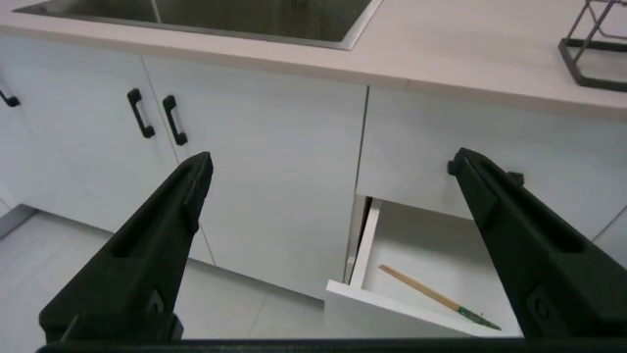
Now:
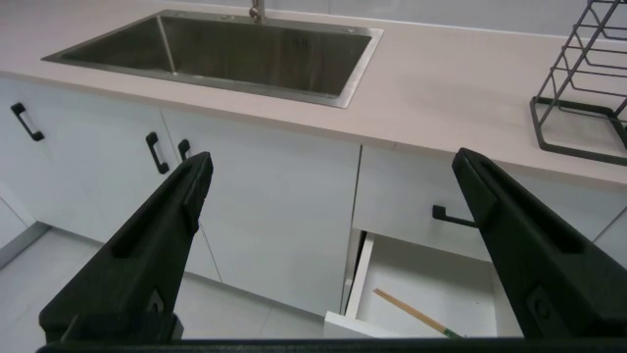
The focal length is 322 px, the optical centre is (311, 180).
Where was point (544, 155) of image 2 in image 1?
[582, 92]
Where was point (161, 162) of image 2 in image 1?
[145, 125]
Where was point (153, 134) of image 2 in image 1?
[135, 91]
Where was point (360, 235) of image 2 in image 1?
[364, 203]
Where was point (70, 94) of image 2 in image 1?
[44, 47]
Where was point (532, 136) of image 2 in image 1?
[566, 75]
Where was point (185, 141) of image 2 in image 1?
[171, 97]
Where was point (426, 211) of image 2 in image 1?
[440, 168]
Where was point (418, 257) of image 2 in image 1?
[428, 232]
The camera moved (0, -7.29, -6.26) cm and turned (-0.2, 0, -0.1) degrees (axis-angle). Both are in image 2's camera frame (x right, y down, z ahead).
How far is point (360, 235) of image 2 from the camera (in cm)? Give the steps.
In image 1: (364, 203)
Lens distortion: small
With the camera's turn undone = (364, 203) rotated by (0.2, 0, 0.1) degrees = (364, 202)
Disparity in y = 202 − 235 = -33 px
Pixels from centre = 202 − 180 = 22 px
Depth = (focal length × move down − pixels from centre × move ahead) / disparity = (322 × (-7.29) − 22 × (-6.26)) / (-33) = (-2347.38 − (-137.72)) / (-33) = -2209.66 / (-33) = 67.0 cm
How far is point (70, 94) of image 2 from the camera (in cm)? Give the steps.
In image 1: (44, 47)
Lens distortion: small
With the camera's turn undone = (44, 47) rotated by (0.2, 0, 0.1) degrees = (44, 45)
Disparity in y = 45 − 94 = -49 px
Pixels from centre = 45 − 180 = -135 px
Depth = (focal length × move down − pixels from centre × move ahead) / disparity = (322 × (-7.29) − (-135) × (-6.26)) / (-49) = (-2347.38 − 845.1) / (-49) = -3192.48 / (-49) = 65.2 cm
